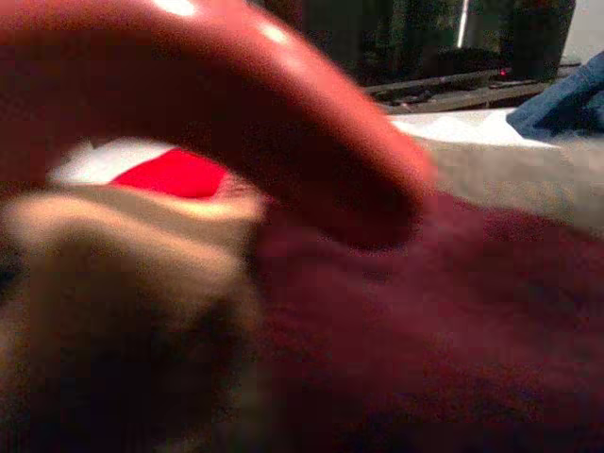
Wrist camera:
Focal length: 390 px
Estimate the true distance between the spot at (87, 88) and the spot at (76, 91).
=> Roughly 0.002 m in a straight line.
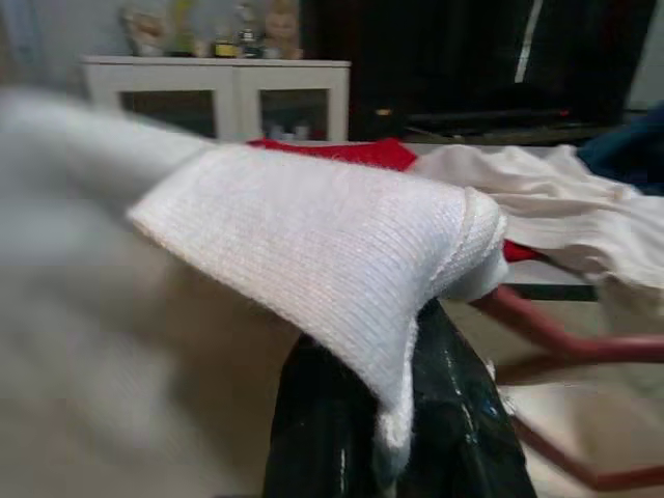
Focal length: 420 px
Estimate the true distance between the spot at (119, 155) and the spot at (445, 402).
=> Roughly 0.074 m in a straight line.
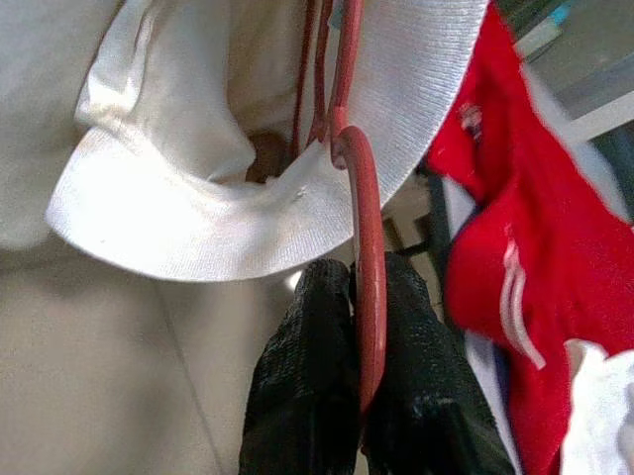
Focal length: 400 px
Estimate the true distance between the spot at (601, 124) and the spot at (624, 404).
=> Roughly 0.934 m in a straight line.
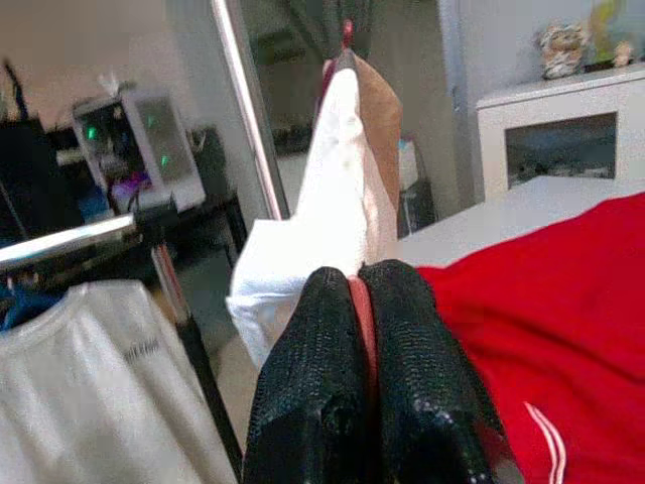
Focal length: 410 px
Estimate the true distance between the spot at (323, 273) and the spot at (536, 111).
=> Roughly 1.114 m in a straight line.
